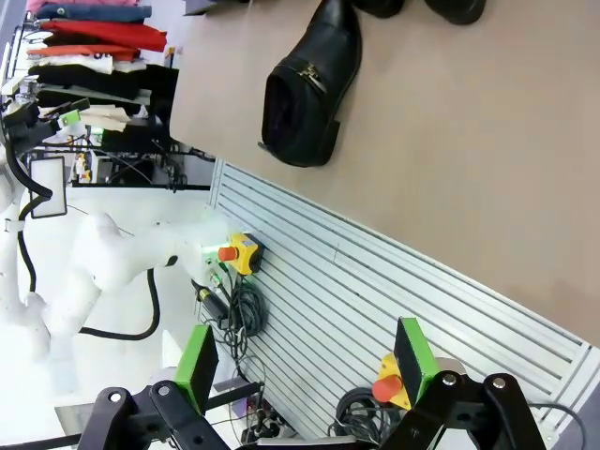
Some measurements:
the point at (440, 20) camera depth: 339 millimeters
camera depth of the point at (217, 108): 716 millimeters
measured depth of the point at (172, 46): 2796 millimeters
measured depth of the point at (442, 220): 370 millimeters
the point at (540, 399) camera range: 377 millimeters
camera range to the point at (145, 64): 1623 millimeters
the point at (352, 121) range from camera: 455 millimeters
